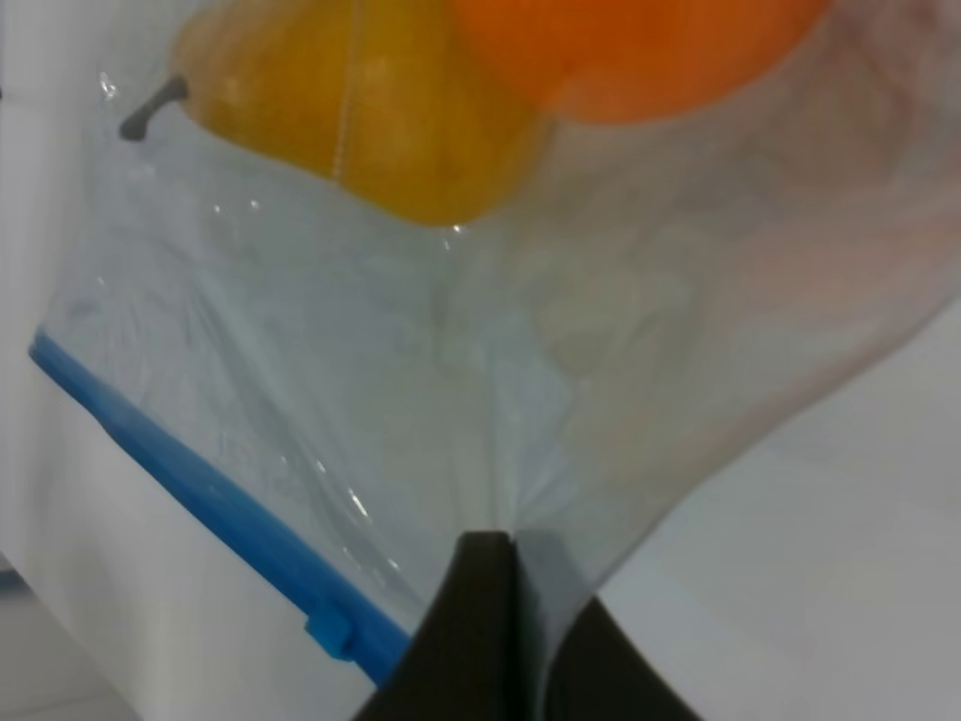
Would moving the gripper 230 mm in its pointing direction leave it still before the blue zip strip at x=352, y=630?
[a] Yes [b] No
[b] No
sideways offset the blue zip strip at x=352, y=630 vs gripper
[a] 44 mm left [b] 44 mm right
[a] 44 mm left
